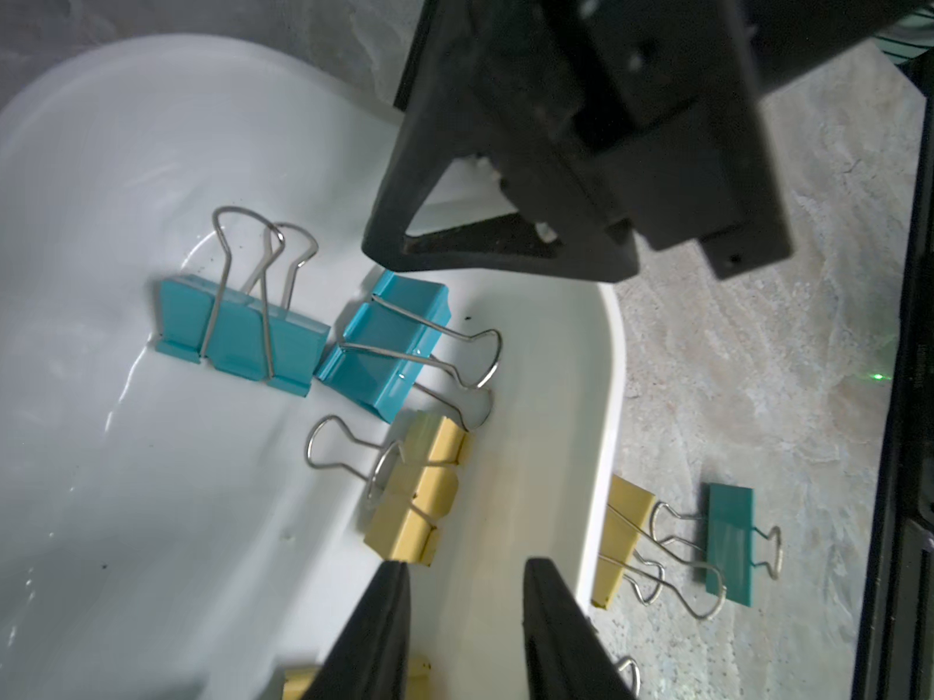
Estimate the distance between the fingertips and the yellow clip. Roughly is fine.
My estimate: 0.05m.
